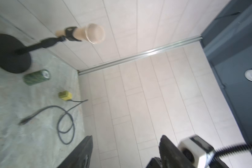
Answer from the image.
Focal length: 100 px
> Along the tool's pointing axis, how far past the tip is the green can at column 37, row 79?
About 24.7 centimeters.
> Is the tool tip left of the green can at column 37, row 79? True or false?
False
